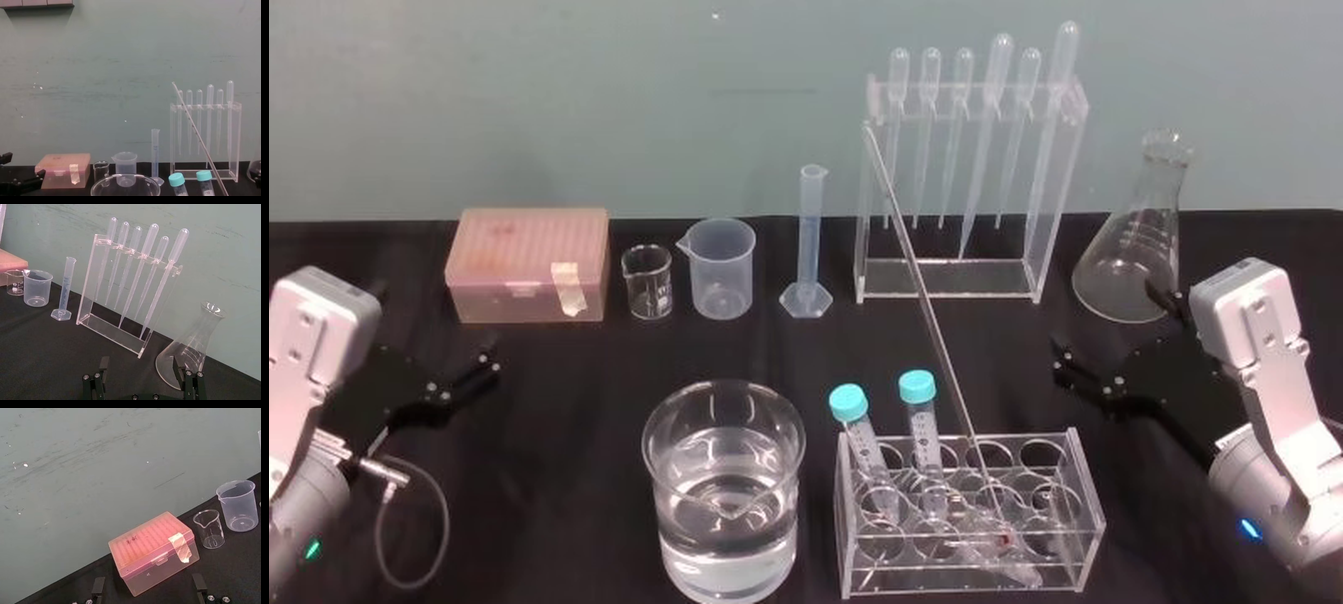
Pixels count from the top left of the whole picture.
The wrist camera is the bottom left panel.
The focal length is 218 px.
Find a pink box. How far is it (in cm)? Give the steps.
Location: (153, 554)
Opposite edges: (118, 571), (191, 529)
Span in the image = √((191 − 118)² + (571 − 529)²) = 84 px
Physical span ≈ 12.0 cm
Distance from the camera = focal length × physical span / span in the image = 218 × 12.0 / 84 = 31.1 cm
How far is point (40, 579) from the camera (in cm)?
68.4
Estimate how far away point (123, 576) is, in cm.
30.7
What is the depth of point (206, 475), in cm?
73.6
